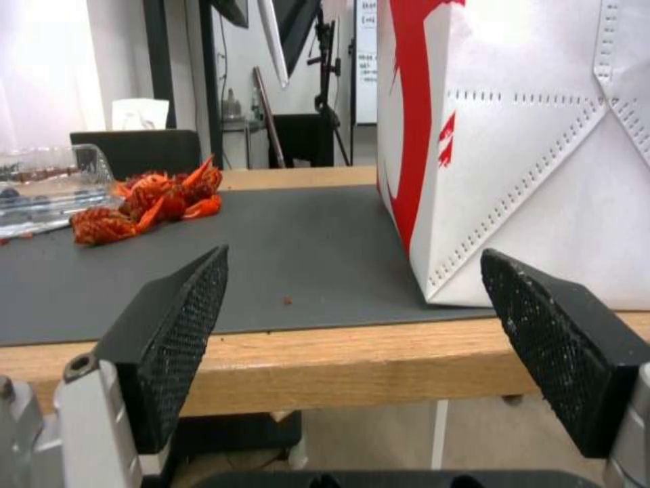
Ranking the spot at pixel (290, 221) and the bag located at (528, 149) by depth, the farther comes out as the spot at pixel (290, 221).
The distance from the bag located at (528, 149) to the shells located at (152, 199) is 15 inches.
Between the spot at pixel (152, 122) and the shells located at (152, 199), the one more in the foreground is the shells located at (152, 199).
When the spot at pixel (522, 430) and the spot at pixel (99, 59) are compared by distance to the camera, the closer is the spot at pixel (99, 59).
